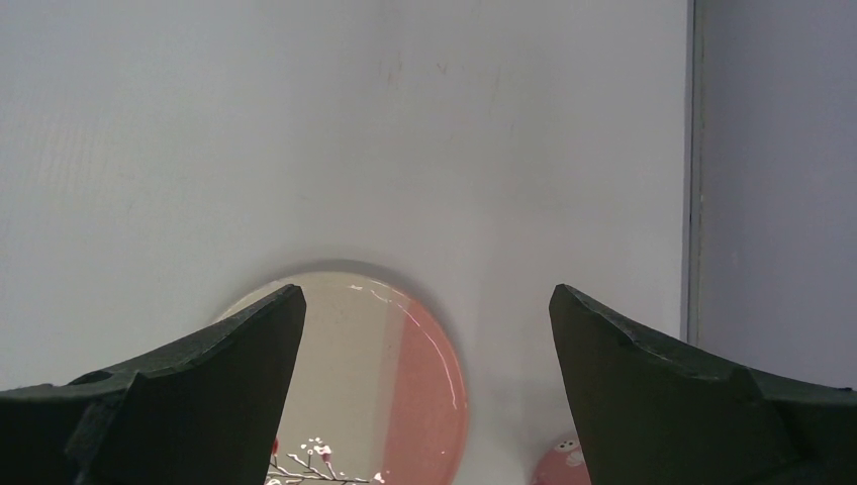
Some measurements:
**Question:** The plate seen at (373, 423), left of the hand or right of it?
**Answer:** left

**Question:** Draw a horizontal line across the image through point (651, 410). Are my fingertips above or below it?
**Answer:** above

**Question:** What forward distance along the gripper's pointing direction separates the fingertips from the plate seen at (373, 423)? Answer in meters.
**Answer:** 0.016

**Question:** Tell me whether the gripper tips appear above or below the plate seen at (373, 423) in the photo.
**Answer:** above

